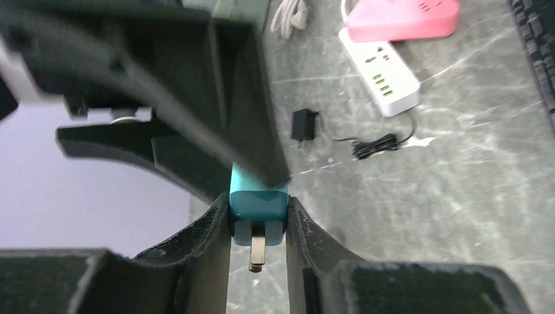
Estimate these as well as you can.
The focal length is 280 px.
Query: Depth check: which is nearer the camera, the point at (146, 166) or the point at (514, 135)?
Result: point at (146, 166)
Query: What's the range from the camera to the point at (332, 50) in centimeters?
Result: 48.9
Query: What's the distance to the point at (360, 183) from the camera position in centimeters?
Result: 40.1
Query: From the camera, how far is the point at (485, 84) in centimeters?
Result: 31.4
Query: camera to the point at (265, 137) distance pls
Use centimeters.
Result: 12.8
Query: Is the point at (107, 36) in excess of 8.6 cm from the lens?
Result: yes
